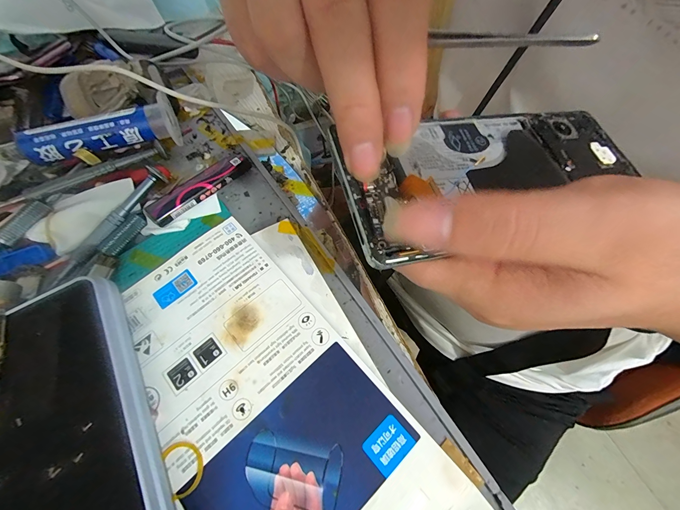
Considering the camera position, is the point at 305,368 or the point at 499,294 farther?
the point at 305,368

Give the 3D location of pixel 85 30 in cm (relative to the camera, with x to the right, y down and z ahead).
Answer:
(-24.4, -21.7, 28.6)

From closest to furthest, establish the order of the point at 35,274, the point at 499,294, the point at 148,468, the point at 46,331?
1. the point at 499,294
2. the point at 148,468
3. the point at 46,331
4. the point at 35,274

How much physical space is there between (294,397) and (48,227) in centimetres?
19.9

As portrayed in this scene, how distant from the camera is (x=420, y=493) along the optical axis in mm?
143

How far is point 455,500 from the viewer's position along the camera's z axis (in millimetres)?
142

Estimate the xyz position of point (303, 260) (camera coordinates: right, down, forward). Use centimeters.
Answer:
(-2.4, 0.4, 19.9)

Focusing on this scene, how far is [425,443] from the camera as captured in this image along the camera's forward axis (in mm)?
150

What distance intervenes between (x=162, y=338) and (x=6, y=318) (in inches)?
2.99

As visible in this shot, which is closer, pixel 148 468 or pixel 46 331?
pixel 148 468

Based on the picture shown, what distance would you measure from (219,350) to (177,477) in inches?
2.39

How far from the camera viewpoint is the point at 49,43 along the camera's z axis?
0.916 ft

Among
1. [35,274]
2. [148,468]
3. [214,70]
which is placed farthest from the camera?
[214,70]

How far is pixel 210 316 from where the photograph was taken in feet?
0.59

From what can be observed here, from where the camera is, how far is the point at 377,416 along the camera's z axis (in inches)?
6.09

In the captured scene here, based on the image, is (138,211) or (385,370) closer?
(385,370)

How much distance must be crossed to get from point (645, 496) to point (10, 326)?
4.089 ft

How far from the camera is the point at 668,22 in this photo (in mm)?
148

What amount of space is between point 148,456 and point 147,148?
21.5 centimetres

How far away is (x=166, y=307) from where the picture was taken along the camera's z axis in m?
0.18

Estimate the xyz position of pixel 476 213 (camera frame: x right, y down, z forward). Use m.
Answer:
(0.041, -0.013, 0.090)

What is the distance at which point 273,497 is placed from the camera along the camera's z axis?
14.4 cm

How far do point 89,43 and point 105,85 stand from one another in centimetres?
10.7
